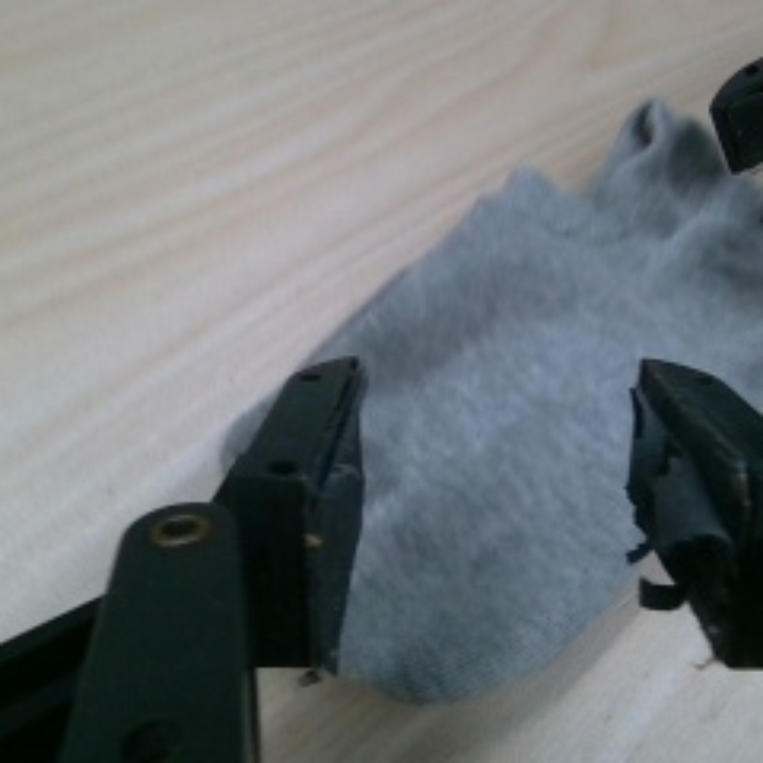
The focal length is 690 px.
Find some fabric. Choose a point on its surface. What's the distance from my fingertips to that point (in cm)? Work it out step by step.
Where the fingertips would meet: at (504, 421), depth ≈ 11.2 cm
Fabric: at (516, 395), depth ≈ 14.8 cm
Ahead = object depth − fingertip depth = 14.8 − 11.2 = 3.6 cm
Right of the fingertips ≈ 0.6 cm
Down from the fingertips ≈ -0.3 cm
Distance = √(ahead² + right² + down²) = √(3.6² + 0.6² + (-0.3)²) = 3.7 cm
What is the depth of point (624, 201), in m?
0.180
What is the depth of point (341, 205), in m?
0.178
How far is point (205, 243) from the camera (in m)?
0.163
